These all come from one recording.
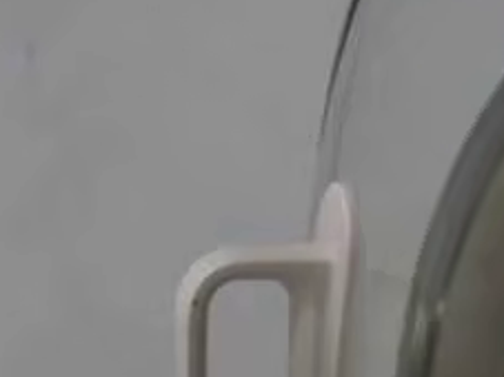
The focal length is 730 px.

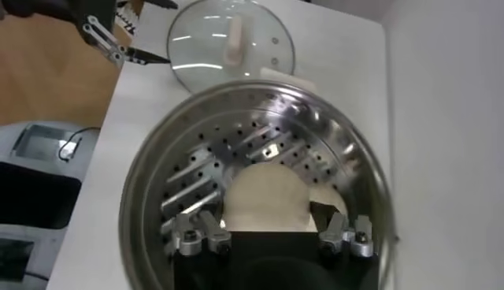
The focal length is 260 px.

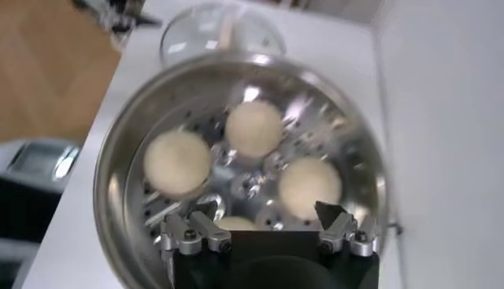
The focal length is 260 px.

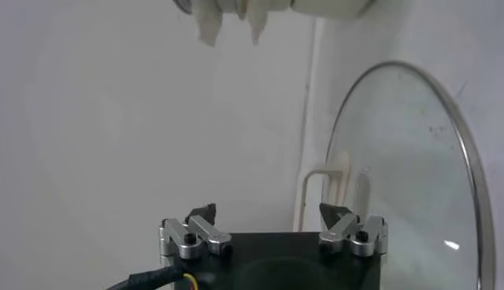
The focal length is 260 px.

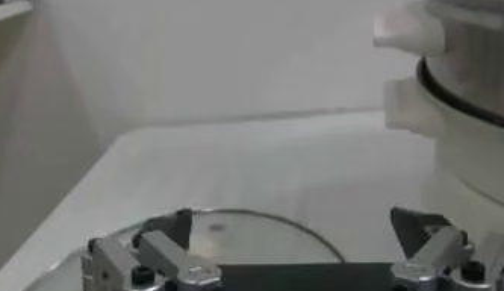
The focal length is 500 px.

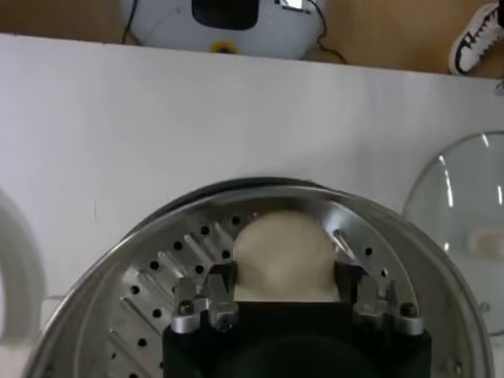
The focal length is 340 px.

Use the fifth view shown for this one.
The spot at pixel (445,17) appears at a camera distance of 29.7 cm.
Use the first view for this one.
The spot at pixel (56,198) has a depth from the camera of 52.4 cm.
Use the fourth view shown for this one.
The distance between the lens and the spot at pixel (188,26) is 61.0 cm.
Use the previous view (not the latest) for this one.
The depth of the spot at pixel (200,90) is 72.9 cm.
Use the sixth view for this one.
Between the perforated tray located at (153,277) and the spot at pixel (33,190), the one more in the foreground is the perforated tray located at (153,277).
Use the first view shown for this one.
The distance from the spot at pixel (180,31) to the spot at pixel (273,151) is 10.8 cm.
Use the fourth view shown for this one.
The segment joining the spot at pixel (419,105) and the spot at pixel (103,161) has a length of 71.9 cm.
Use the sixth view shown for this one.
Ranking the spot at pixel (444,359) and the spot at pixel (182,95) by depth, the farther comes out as the spot at pixel (182,95).
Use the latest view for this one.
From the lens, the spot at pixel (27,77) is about 37.2 cm away.
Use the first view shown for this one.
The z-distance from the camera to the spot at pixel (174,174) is 53.5 cm.
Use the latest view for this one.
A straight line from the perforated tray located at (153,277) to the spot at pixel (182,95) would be 22.2 cm long.
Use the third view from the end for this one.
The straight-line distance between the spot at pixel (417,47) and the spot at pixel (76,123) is 74.7 cm.
